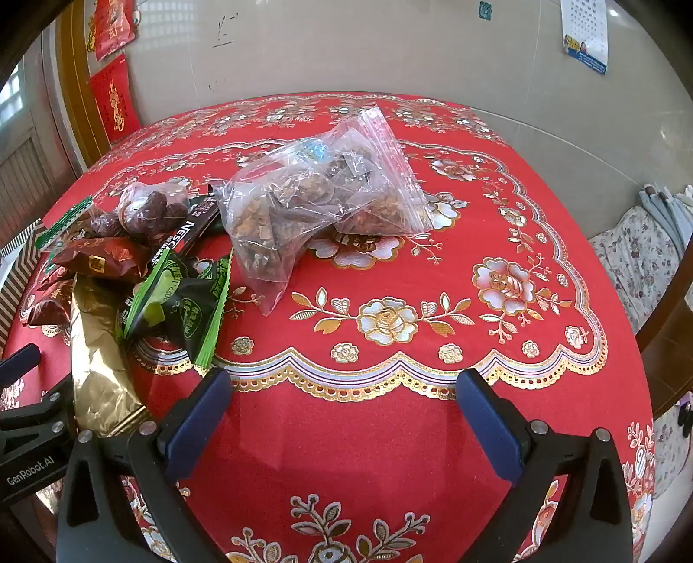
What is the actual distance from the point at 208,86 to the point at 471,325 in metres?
0.692

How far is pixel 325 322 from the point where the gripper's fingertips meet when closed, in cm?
2.4

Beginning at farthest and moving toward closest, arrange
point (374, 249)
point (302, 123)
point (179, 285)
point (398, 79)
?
point (398, 79) > point (302, 123) > point (374, 249) > point (179, 285)

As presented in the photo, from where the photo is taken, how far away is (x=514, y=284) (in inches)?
5.78

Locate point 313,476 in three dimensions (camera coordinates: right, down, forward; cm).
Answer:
(-1.2, 7.5, 9.0)

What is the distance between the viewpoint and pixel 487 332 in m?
0.128

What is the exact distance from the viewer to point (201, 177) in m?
0.227

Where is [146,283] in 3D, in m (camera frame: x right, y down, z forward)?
(-0.115, -0.005, 0.124)

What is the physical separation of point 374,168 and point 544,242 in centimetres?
15.1

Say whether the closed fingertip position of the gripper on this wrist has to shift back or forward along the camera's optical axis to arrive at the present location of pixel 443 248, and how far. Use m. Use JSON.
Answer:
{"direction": "forward", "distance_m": 0.035}

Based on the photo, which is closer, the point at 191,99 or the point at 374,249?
the point at 374,249

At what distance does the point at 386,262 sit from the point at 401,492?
0.123 meters

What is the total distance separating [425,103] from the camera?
41.3 centimetres

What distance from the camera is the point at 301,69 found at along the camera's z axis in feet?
1.366

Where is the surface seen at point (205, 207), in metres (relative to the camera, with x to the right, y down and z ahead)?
(-0.096, -0.059, 0.161)

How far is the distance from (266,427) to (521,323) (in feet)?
0.478

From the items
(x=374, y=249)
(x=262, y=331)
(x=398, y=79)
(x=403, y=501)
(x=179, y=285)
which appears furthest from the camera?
(x=398, y=79)

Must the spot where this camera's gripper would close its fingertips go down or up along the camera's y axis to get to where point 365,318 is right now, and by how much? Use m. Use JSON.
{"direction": "up", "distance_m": 0.023}

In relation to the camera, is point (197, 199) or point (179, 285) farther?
point (197, 199)

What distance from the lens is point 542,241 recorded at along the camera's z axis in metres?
0.173

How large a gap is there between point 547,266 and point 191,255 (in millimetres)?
256

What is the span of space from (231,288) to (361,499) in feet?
0.420

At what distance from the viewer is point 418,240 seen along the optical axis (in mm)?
169

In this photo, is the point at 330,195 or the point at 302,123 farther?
the point at 302,123

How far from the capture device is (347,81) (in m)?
0.439

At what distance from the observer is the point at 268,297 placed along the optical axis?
0.140 metres

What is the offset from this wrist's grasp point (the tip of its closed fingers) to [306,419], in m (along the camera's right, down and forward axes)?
(-0.017, 0.018, -0.025)
